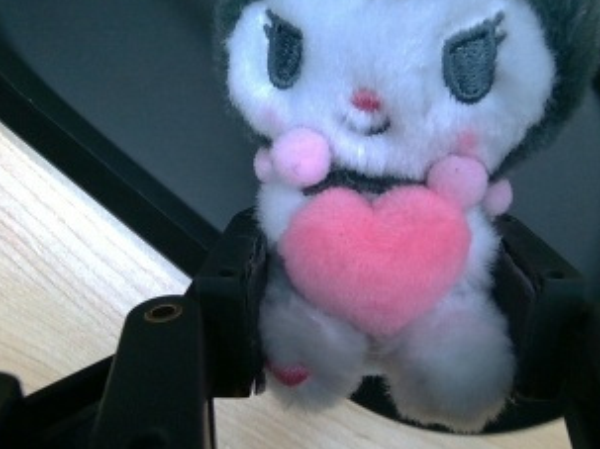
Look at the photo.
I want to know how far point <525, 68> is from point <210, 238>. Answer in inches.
Approximately 5.0 in.
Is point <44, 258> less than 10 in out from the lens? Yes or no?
Yes.
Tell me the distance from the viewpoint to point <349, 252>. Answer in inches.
Approximately 2.4 in.
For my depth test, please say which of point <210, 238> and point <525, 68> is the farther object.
Point <210, 238>.
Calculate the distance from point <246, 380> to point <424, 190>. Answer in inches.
Approximately 1.7 in.
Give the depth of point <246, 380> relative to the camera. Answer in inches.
Approximately 3.0 in.
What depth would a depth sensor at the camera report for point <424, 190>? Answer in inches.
Approximately 2.5 in.
